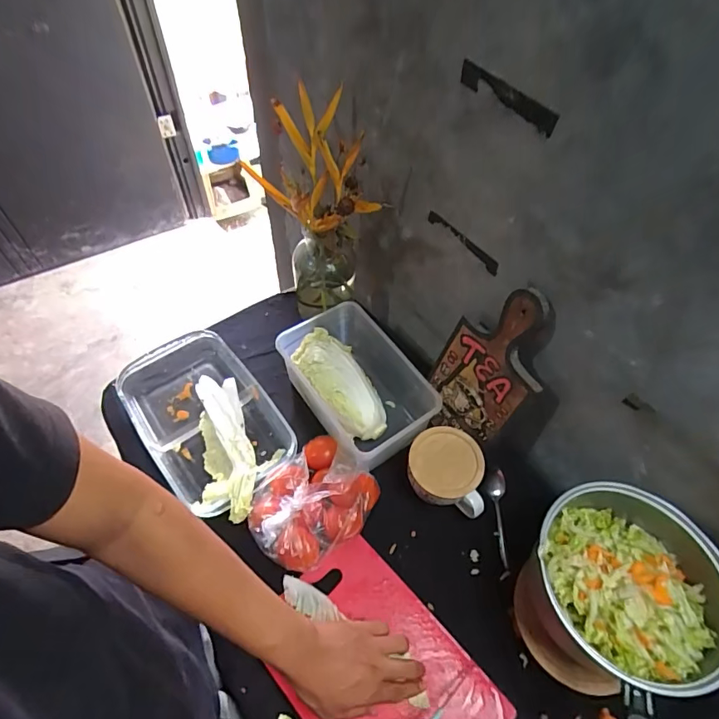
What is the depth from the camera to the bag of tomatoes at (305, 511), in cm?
61.5
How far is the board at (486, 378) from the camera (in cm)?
61.3
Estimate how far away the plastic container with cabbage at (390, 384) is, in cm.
72.1
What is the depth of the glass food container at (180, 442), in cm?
70.5
